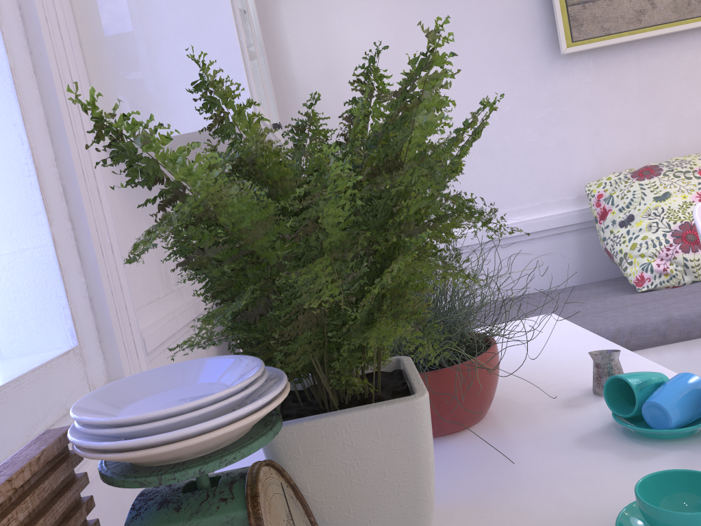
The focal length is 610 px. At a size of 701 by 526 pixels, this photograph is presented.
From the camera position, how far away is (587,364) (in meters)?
1.08

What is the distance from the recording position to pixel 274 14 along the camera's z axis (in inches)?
95.4

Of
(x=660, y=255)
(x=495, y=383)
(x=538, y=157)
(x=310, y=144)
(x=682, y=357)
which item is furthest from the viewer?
(x=538, y=157)

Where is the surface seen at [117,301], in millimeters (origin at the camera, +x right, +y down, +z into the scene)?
(-537, 87, 1398)

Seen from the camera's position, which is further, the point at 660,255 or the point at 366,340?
the point at 660,255

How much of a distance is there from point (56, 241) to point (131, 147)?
3.07 ft

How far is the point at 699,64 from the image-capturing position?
248 cm

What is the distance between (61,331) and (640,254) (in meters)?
1.83

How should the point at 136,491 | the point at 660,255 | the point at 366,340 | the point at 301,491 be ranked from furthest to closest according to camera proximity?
the point at 660,255 > the point at 136,491 > the point at 301,491 > the point at 366,340

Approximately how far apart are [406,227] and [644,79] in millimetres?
2411

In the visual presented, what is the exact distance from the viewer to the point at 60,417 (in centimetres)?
113

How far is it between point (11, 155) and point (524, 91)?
6.33 feet

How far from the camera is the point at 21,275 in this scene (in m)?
1.24

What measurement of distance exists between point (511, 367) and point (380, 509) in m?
0.64

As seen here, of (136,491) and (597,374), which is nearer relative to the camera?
(597,374)

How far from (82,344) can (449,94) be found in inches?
69.1

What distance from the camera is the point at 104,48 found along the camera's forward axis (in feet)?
4.94

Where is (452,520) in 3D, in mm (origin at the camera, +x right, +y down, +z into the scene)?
(112, 280, 662)

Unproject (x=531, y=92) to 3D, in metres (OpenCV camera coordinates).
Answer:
(0.74, -0.69, 2.47)

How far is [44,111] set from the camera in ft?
4.31

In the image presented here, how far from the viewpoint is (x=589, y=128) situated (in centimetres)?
249

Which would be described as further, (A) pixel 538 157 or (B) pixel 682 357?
(A) pixel 538 157

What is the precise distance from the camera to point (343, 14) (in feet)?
7.97
